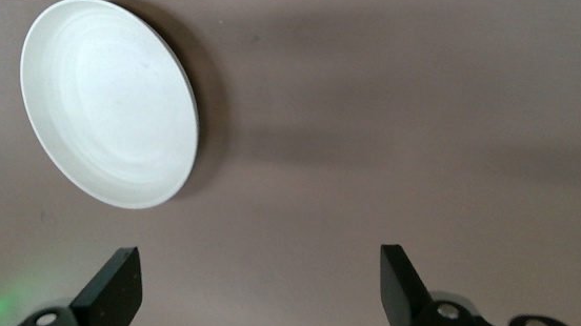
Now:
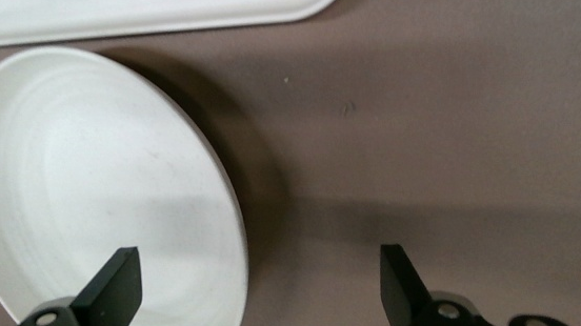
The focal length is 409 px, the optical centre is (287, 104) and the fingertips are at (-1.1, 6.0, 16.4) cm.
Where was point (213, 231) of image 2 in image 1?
[180, 113]
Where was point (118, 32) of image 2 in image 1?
out of view
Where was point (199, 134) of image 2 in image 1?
[172, 53]
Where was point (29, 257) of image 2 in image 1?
[67, 133]
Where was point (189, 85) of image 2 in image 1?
[167, 24]
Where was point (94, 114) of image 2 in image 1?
[108, 40]
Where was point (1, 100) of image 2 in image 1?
[50, 29]
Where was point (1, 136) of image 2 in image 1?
[49, 53]
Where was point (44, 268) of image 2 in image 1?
[77, 140]
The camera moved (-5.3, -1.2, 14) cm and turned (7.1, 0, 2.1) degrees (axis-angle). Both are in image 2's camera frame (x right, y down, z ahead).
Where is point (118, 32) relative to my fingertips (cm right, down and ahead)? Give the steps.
Match in image 1: out of view, so can't triangulate
Depth by eye ≈ 20.1 cm
Right of the camera = (x - centre x) × depth / focal length = (118 - 287) × 20.1 / 409 = -8.3 cm
Down from the camera = (y - centre y) × depth / focal length = (32 - 104) × 20.1 / 409 = -3.5 cm
Offset = (right, down, depth) - fingertips = (-8.3, -3.5, 20.1) - (-1.1, 6.0, 16.4) = (-7.2, -9.5, 3.7) cm
Between the fingers? no
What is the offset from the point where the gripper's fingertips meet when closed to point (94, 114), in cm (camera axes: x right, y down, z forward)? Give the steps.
Match in image 1: (108, 40)
Lens distortion: small, but there's too little parallax to triangulate reliably
Depth by eye ≈ 22.2 cm
Right of the camera = (x - centre x) × depth / focal length = (94 - 287) × 22.2 / 409 = -10.5 cm
Down from the camera = (y - centre y) × depth / focal length = (114 - 104) × 22.2 / 409 = 0.5 cm
Offset = (right, down, depth) - fingertips = (-10.5, 0.5, 22.2) - (-1.1, 6.0, 16.4) = (-9.4, -5.5, 5.8) cm
Between the fingers? no
